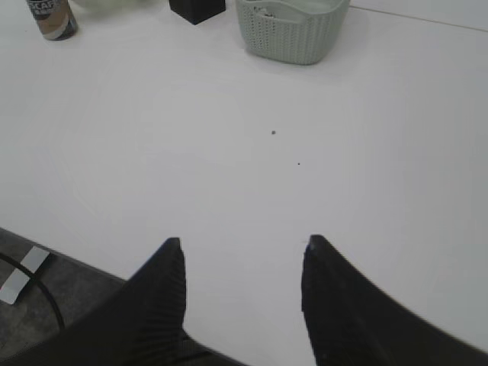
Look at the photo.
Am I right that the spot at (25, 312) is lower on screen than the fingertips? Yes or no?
Yes.
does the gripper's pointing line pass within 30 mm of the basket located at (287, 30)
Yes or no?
No
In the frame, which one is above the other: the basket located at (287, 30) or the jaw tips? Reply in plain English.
In the frame, the basket located at (287, 30) is above the jaw tips.
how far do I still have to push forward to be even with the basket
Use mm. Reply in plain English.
I'd say 436 mm.
